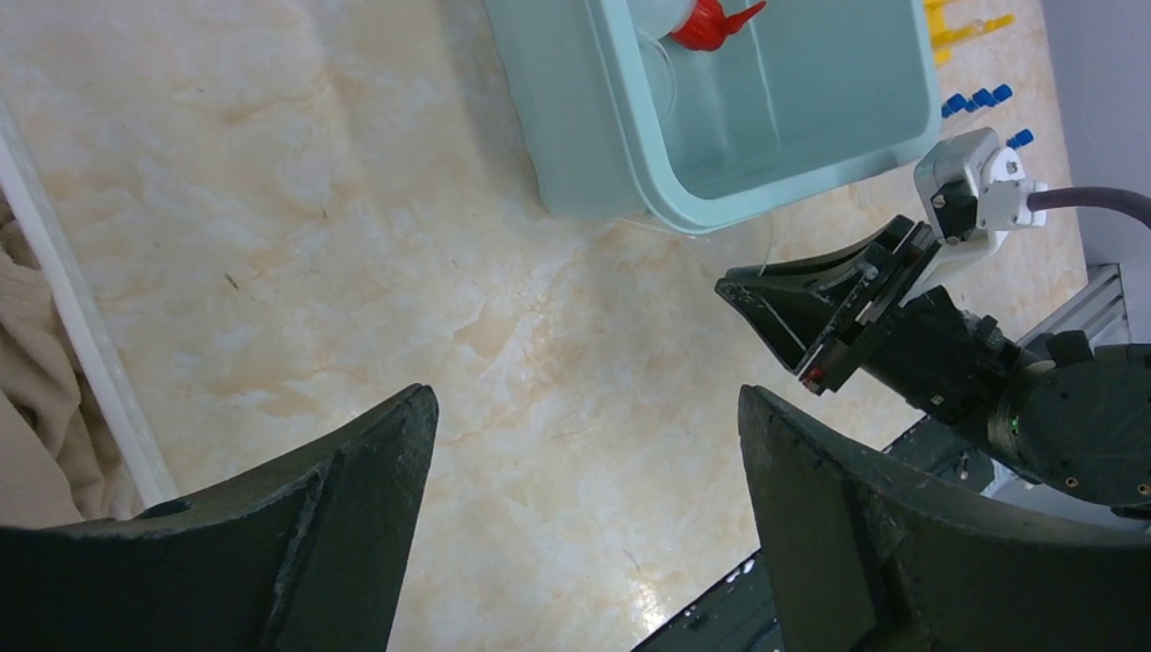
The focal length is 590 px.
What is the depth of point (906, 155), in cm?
31.4
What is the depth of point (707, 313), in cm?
43.4
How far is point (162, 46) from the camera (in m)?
0.270
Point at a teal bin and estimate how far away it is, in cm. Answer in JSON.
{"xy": [696, 136], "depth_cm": 42.4}
